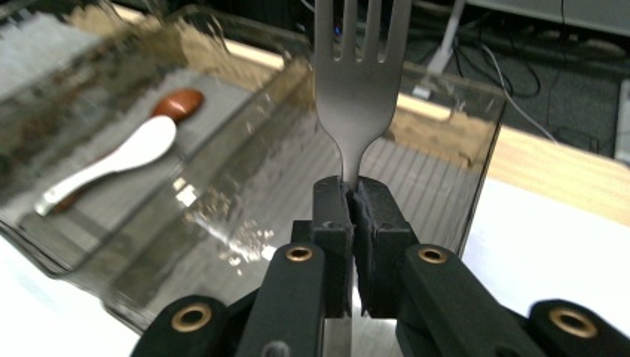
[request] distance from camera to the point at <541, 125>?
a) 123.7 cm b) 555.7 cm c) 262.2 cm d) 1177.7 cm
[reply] a
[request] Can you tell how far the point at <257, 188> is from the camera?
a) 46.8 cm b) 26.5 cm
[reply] b
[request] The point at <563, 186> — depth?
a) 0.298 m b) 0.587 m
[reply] a
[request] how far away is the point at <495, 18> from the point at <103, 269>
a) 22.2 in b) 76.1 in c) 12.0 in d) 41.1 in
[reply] b
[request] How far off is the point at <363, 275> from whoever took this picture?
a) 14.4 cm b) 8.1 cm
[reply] b
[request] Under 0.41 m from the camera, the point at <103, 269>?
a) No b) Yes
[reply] b
